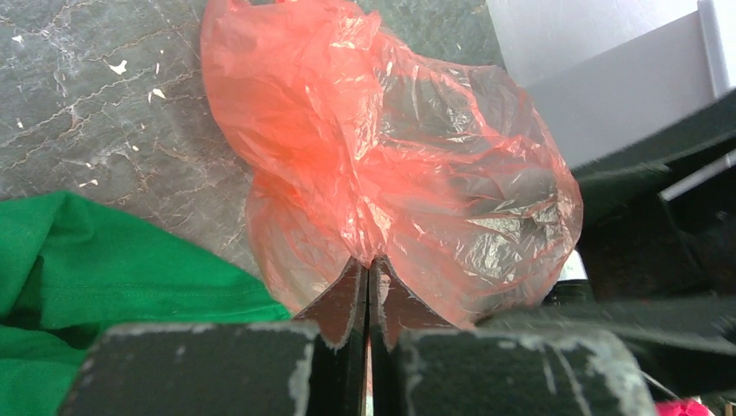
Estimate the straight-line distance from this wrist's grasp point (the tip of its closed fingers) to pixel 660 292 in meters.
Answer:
0.134

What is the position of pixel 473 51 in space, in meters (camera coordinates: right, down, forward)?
(0.154, -0.245, 0.580)

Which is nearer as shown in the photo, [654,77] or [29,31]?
[29,31]

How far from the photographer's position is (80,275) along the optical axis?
188 mm

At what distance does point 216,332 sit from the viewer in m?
0.033

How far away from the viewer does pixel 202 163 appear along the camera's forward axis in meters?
0.265

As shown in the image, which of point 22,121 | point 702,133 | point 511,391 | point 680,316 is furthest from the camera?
point 22,121

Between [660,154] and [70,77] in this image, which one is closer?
[660,154]

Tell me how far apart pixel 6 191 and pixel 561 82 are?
1.665 feet

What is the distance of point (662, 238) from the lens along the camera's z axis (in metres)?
0.170

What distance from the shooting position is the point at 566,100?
1.464 feet

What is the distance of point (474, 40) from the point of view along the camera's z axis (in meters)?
0.585

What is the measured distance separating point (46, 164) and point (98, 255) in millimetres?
59

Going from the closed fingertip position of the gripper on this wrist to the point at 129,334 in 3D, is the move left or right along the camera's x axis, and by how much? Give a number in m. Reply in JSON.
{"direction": "left", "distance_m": 0.019}

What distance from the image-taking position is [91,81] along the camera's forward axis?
0.733 ft

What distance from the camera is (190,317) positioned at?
236 millimetres

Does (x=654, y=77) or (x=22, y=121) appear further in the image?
(x=654, y=77)

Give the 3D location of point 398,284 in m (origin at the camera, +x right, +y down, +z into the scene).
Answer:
(0.007, 0.021, 0.103)

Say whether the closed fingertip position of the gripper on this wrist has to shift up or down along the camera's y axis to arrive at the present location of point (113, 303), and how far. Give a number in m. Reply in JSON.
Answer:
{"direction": "down", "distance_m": 0.033}

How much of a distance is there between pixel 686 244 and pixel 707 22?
0.980 feet

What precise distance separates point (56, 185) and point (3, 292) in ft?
0.211

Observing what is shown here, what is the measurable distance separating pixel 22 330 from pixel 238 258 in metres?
0.124

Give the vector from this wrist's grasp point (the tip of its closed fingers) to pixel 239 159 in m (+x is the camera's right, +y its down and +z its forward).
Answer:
(-0.100, -0.057, 0.135)

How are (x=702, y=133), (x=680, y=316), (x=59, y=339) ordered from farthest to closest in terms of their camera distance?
(x=59, y=339), (x=702, y=133), (x=680, y=316)

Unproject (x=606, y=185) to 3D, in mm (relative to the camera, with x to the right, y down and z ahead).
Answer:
(103, -10, 165)

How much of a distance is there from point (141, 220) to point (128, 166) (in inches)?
1.42

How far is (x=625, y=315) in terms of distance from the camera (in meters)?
0.133
